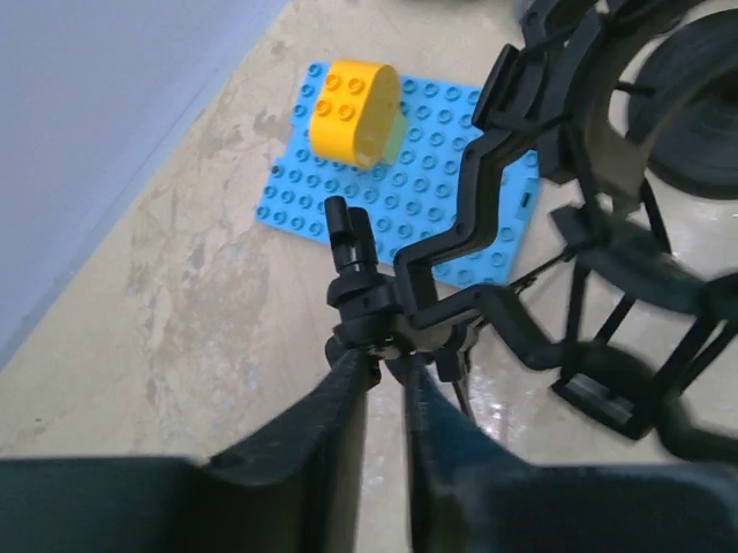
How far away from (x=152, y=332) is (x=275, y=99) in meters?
0.217

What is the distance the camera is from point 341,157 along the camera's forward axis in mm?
299

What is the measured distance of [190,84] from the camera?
1.456ft

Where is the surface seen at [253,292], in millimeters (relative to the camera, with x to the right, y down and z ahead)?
(-88, 12, 389)

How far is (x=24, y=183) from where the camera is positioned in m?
0.420

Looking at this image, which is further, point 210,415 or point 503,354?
point 210,415

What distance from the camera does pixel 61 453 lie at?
44.8cm

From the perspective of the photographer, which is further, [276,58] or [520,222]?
[276,58]

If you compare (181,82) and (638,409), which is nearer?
(638,409)

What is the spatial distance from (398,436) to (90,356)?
0.294 metres

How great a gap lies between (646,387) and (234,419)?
0.317 m

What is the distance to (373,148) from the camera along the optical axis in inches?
12.05

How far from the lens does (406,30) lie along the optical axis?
370 millimetres

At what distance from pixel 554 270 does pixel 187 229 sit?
0.298m

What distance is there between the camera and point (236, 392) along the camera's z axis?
1.249 ft

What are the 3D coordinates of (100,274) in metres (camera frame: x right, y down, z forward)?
(-0.239, -0.001, 0.464)

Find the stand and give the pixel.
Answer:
(422, 305)

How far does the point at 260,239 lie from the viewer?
395 mm
